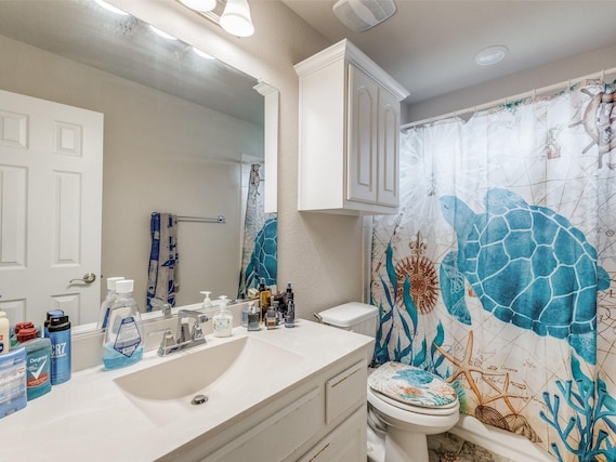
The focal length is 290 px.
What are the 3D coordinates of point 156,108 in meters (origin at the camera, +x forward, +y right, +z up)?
(1.03, -0.53, 0.43)

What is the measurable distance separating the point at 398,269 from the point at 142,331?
57.4 inches

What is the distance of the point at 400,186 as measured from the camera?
73.4 inches

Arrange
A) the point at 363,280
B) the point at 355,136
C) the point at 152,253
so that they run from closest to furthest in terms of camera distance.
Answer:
the point at 152,253 → the point at 355,136 → the point at 363,280

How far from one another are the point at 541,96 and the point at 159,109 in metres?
1.80

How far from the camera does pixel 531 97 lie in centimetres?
145

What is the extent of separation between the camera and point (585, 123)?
1.31m

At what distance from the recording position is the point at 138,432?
1.89 ft

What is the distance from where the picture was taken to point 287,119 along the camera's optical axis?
143cm

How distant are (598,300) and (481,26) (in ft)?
5.03

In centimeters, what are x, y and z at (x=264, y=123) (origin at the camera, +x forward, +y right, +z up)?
(134, -20, 50)

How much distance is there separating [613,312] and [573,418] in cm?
54

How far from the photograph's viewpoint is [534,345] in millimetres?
1424

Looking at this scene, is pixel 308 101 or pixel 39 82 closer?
pixel 39 82

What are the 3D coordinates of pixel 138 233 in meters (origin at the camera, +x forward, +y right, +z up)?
(0.98, -0.56, -0.01)

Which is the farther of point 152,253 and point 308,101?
point 308,101

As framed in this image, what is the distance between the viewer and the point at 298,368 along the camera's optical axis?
85 cm

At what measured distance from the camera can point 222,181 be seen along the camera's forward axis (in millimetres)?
1212

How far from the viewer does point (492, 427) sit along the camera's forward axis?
62.0 inches

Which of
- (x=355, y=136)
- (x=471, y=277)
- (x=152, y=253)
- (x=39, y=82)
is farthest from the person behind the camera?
(x=471, y=277)

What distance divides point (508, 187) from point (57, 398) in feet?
6.44

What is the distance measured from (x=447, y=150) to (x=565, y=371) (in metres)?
1.30
